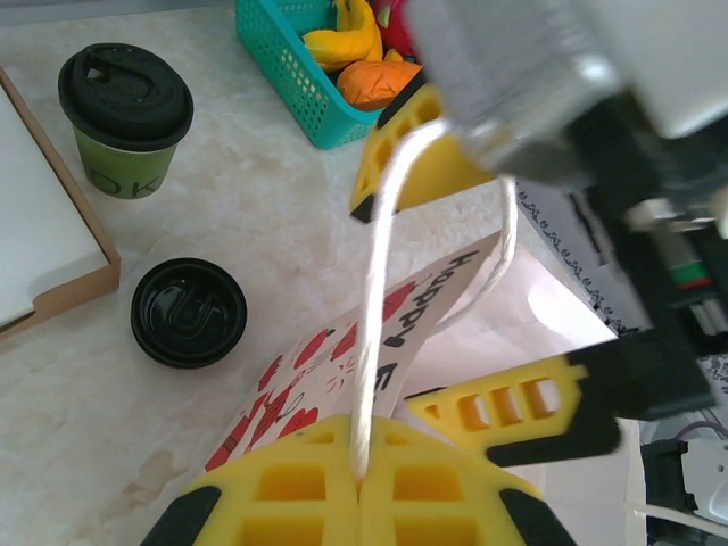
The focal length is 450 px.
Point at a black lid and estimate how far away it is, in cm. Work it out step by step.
Position in the image: (188, 306)
Edges: (131, 313), (246, 313)
Apparent size = 246 - 131 = 115 px
Real size ≈ 8.8 cm
Depth = focal length * real size / apparent size = 450 * 8.8 / 115 = 34.4 cm
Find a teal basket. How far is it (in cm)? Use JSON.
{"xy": [271, 25], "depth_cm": 46.7}
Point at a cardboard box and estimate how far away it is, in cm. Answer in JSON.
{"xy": [84, 289], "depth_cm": 33.3}
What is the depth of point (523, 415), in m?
0.13
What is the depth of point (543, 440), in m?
0.12
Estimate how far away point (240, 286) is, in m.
0.42
